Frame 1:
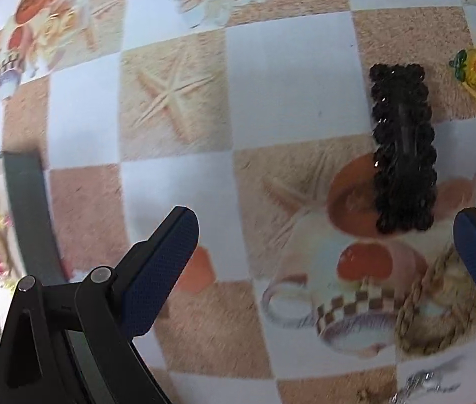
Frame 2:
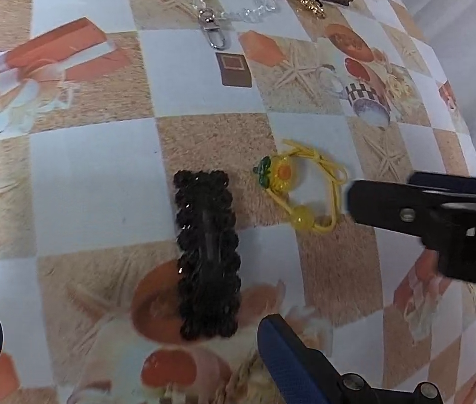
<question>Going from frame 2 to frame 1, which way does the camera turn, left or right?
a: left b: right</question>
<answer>a</answer>
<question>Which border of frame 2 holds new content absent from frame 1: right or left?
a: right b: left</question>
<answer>a</answer>
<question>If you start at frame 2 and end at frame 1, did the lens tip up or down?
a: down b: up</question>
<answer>a</answer>
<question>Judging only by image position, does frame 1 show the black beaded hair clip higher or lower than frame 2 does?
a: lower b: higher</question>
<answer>b</answer>
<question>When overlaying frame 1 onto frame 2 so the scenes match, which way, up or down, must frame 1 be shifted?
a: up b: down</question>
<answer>b</answer>
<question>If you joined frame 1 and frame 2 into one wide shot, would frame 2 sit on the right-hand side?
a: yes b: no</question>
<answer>a</answer>
